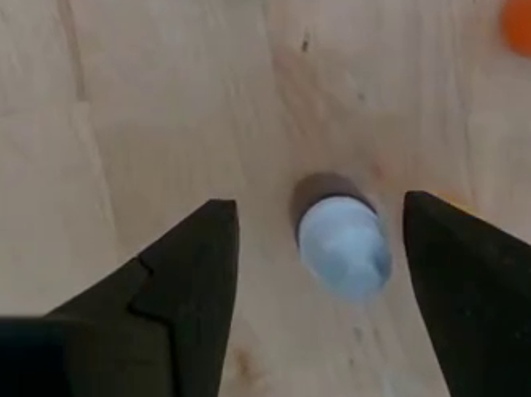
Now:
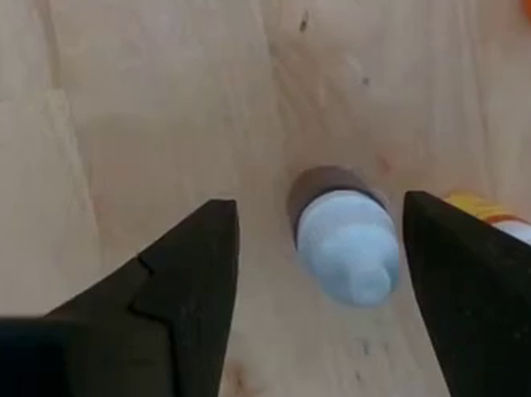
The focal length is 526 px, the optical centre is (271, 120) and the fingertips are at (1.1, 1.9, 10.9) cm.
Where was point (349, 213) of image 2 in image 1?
[345, 217]
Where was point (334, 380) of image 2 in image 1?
[330, 365]
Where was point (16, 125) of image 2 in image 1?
[44, 132]
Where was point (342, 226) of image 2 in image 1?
[339, 229]
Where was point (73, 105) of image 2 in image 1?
[94, 113]
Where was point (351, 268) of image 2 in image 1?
[347, 266]
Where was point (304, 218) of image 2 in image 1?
[304, 221]
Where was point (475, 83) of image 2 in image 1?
[459, 99]
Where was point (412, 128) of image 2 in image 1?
[402, 138]
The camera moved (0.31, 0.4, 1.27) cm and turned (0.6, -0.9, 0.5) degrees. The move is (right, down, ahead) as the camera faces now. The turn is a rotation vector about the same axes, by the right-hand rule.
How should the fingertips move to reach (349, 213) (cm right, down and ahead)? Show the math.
Match in image 1: (345, 217)
Lens distortion: small
Without the rotation = (345, 217) rotated by (-0.6, 0.9, -0.5) degrees = (354, 222)
Disparity in y = 222 − 213 = 9 px, too small to triangulate
Estimated depth ≈ 9.7 cm
Right of the camera = (x − centre x) × depth / focal length = (349 − 271) × 9.7 / 526 = 1.4 cm
Down from the camera = (y − centre y) × depth / focal length = (213 − 120) × 9.7 / 526 = 1.7 cm
Offset = (right, down, depth) − fingertips = (1.4, 1.7, 9.7) − (1.1, 1.9, 10.9) = (0.3, -0.2, -1.2) cm
Is that point where the fingertips would close? yes
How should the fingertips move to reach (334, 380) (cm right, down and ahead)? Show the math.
Match in image 1: (330, 365)
Lens distortion: small
Without the rotation = (330, 365) rotated by (-0.6, 0.9, -0.5) degrees = (341, 372)
Disparity in y = 372 − 380 = -8 px, too small to triangulate
Estimated depth ≈ 12.5 cm
Right of the camera = (x − centre x) × depth / focal length = (334 − 271) × 12.5 / 526 = 1.5 cm
Down from the camera = (y − centre y) × depth / focal length = (380 − 120) × 12.5 / 526 = 6.2 cm
Offset = (right, down, depth) − fingertips = (1.5, 6.2, 12.5) − (1.1, 1.9, 10.9) = (0.4, 4.3, 1.6) cm
Is that point where the fingertips would close? no
